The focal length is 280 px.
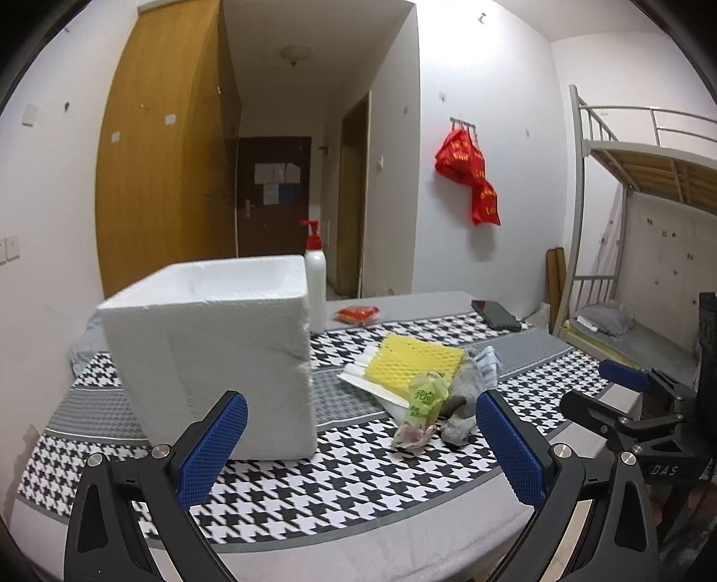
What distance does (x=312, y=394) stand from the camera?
0.699ft

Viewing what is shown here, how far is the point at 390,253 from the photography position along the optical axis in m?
1.818

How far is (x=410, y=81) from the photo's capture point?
49.36 inches

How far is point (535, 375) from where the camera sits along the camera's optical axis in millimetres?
368

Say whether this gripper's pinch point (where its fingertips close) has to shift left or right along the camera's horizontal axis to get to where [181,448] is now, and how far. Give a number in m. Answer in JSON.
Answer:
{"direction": "left", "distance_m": 0.058}

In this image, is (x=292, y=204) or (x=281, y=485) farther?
(x=292, y=204)

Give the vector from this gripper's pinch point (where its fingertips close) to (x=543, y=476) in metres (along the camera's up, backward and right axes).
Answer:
(-0.015, 0.072, 0.055)

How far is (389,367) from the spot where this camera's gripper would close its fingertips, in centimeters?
21.4

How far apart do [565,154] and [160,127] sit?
120.12 inches

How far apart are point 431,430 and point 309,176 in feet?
13.067

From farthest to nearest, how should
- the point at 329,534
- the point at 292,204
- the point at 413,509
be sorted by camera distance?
the point at 292,204 > the point at 413,509 > the point at 329,534

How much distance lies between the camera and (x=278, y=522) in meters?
0.166

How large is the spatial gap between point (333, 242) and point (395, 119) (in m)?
1.789

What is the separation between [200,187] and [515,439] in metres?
2.012

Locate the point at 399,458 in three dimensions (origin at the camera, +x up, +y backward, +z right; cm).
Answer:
(-14.3, -24.0, 3.8)

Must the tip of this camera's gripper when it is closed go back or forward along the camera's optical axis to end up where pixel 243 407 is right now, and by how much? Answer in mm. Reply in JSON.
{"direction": "back", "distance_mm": 25}

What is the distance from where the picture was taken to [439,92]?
47.75 inches

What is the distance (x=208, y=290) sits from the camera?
0.307 metres

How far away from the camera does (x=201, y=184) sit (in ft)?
4.909

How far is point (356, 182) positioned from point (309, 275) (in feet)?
8.509

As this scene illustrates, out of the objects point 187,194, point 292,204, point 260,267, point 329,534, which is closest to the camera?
point 329,534

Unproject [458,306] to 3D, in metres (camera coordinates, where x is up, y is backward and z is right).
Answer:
(0.012, -0.662, 0.244)

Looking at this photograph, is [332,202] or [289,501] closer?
[289,501]

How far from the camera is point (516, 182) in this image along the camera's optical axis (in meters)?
1.597

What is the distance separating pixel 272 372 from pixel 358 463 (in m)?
0.125

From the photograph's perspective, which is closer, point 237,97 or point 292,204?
point 237,97

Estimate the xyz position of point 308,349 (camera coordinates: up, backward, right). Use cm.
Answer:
(-2.8, -19.9, -3.8)
